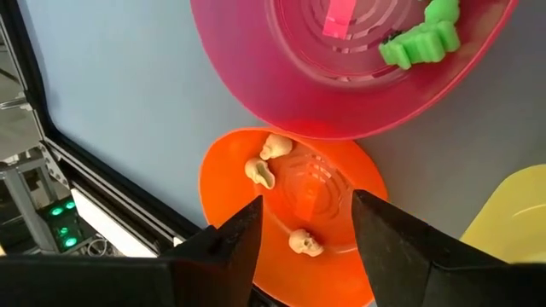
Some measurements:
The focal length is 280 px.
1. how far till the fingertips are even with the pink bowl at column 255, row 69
5.2 cm
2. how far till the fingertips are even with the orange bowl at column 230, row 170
7.3 cm
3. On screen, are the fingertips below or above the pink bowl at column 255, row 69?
below
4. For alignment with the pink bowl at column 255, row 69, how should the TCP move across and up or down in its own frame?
2.1 cm to the left / 4.9 cm up
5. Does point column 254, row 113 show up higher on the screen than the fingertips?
yes
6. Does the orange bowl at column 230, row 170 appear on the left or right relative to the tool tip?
left
